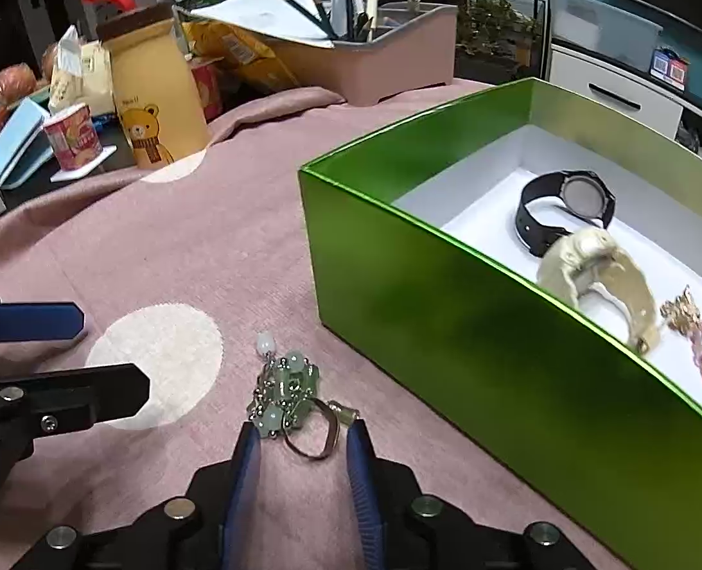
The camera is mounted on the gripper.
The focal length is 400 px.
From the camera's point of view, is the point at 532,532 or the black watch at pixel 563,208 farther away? black watch at pixel 563,208
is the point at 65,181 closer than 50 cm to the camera yes
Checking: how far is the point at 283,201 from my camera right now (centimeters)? 24.1
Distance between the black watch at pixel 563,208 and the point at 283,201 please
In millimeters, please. 183
